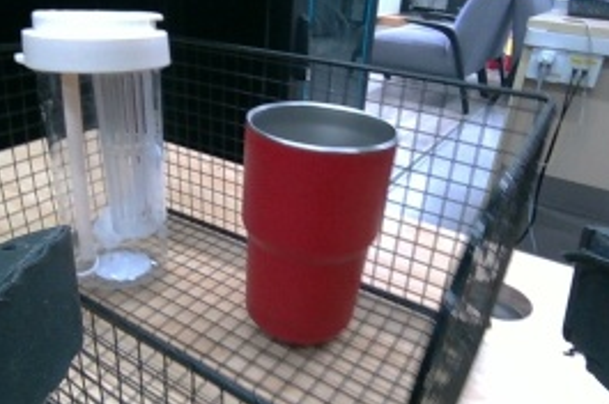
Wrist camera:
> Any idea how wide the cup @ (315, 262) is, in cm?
Maybe 7.4 cm.
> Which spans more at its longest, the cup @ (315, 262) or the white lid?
The cup is larger.
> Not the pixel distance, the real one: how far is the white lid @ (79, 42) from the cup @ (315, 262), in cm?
It's about 17.5 cm.
